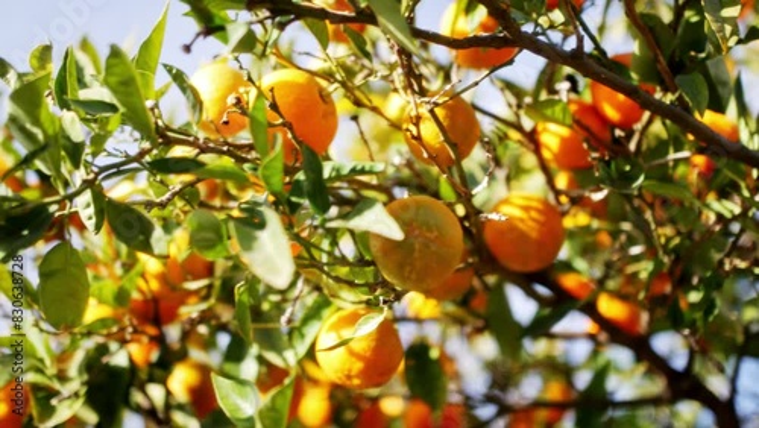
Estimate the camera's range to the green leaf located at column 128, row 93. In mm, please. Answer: 989
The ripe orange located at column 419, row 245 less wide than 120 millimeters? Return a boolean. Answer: True
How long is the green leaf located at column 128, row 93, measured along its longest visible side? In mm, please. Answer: 69
